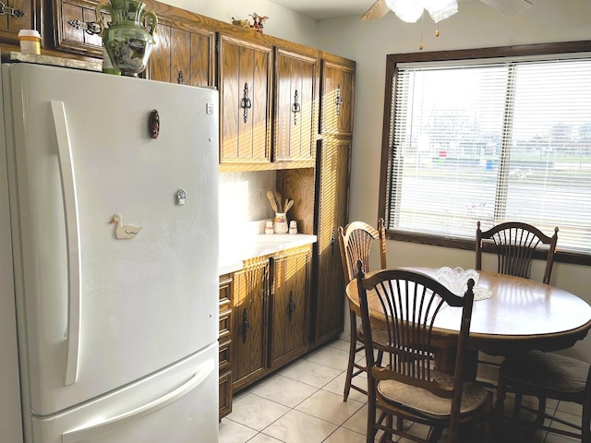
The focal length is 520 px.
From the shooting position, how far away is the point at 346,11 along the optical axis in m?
3.90

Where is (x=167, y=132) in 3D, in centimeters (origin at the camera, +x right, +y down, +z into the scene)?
(-45, -31, 184)

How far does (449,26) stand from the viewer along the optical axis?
12.0ft

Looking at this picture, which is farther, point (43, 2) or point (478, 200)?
point (478, 200)

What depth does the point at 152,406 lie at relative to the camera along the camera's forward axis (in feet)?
6.05

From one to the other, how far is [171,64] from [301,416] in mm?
2014

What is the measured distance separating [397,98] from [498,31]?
0.81 metres

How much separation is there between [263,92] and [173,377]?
181 cm

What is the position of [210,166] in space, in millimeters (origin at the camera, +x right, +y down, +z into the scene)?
(-335, -215, 2055)

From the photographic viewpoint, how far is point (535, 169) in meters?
3.48

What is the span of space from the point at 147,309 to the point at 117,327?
0.13m

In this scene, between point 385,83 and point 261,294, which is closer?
point 261,294

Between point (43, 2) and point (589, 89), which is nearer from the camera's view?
point (43, 2)

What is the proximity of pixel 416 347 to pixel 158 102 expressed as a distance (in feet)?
4.64

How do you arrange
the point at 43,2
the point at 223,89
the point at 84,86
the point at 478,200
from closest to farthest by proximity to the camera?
the point at 84,86 → the point at 43,2 → the point at 223,89 → the point at 478,200

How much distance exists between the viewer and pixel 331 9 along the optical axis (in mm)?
3855

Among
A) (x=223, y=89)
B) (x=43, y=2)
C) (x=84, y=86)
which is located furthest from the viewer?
(x=223, y=89)

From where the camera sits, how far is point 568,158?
11.0ft

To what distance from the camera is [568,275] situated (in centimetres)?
338

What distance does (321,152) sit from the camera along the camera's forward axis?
146 inches

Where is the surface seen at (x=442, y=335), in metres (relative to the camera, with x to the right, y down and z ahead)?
(0.62, 0.48, 2.20)

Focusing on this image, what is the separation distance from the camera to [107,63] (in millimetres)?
1815

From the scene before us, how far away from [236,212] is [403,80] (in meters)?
1.60
